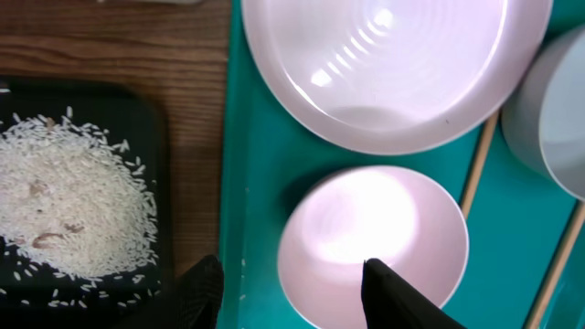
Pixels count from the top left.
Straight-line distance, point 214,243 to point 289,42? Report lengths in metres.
0.156
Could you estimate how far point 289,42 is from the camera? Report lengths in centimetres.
18.8
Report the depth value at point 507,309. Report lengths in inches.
10.0
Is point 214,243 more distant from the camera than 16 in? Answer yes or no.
No.
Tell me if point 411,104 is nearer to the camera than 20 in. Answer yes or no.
Yes.
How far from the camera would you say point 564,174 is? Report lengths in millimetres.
198
